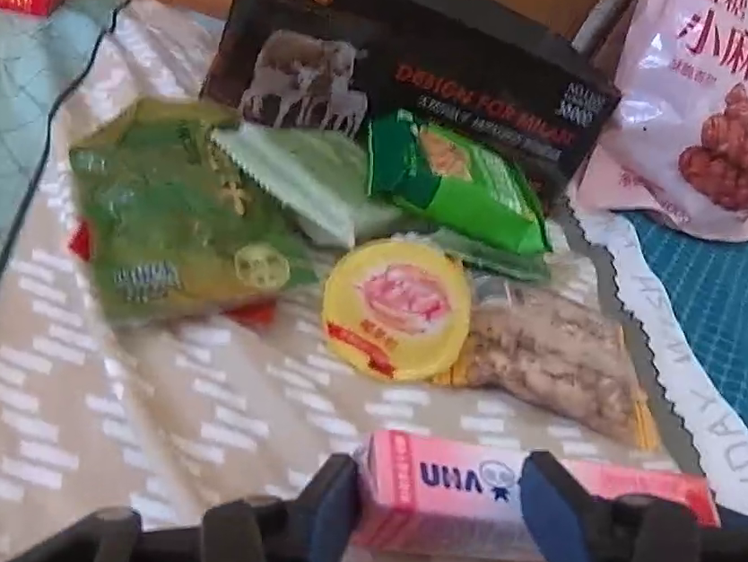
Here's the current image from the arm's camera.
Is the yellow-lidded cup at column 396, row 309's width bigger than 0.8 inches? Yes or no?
yes
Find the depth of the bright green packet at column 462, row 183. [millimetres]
257
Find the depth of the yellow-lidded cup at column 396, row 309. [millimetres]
206
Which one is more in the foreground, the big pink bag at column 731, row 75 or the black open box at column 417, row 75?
black open box
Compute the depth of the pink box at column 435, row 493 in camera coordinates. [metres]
0.144
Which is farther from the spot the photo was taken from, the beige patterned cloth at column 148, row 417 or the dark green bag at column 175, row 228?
dark green bag
